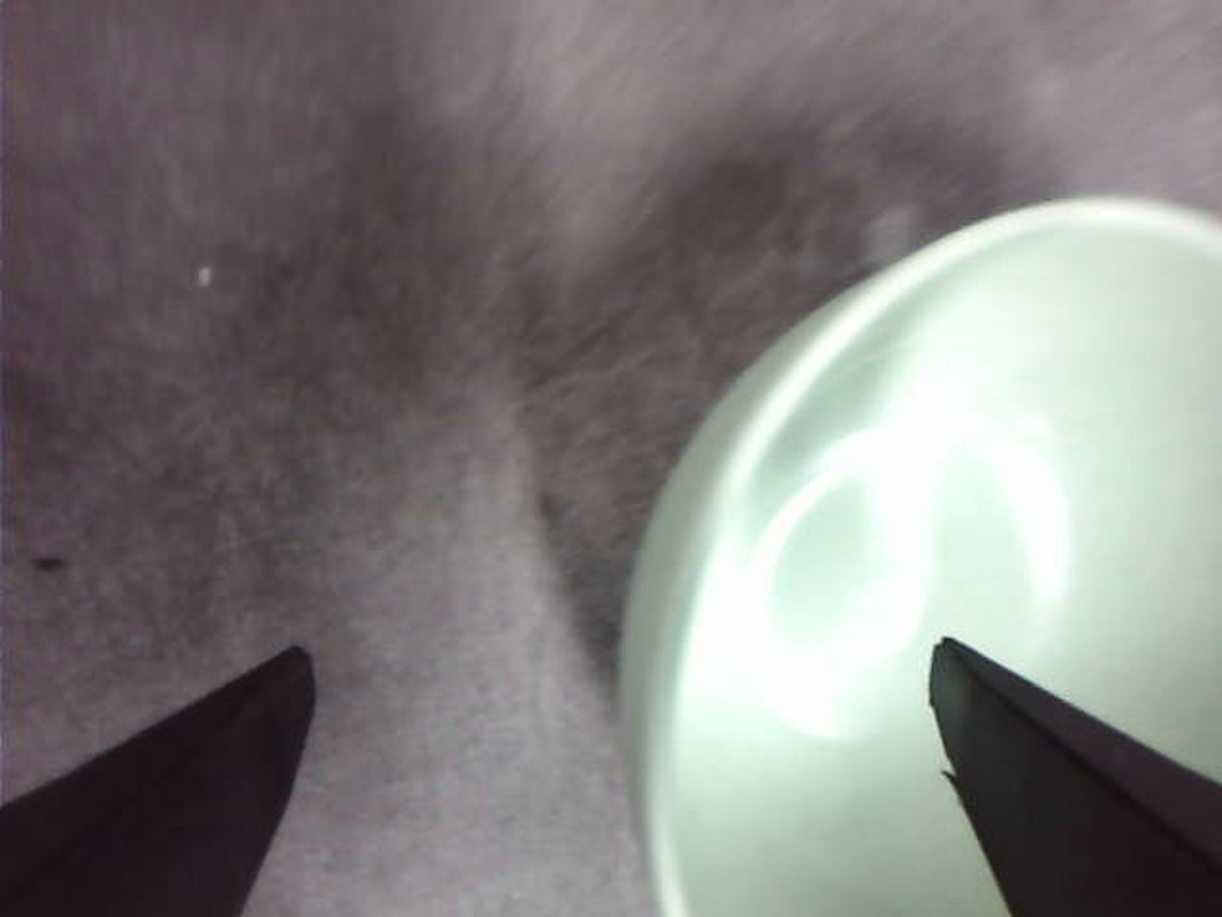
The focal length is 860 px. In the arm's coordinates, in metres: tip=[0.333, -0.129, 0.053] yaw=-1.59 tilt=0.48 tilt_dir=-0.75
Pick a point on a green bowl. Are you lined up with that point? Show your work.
Green bowl: at (974, 453)
Where the gripper would land: (632, 667)
Error right in the picture ≈ 0.075 m
Error up in the picture ≈ 0.029 m
Picture right, in the arm's axes = (cos(yaw), sin(yaw)) = (cos(-1.59), sin(-1.59)) = (-0.019, -1.000)
Picture up, in the arm's axes = (-sin(yaw), cos(yaw)) = (1.000, -0.019)
Move = error right * picture right + error up * picture up = 0.075 * (-0.019, -1.000) + 0.029 * (1.000, -0.019) = (0.028, -0.076) m
Goal = tip + move = (0.333, -0.129) + (0.028, -0.076) = (0.361, -0.205) m
Length of the move = sqrt(0.028^2 + (-0.076)^2) = 0.081 m
Lined up (within 0.02 m)? 0.081 >= 0.02, so no
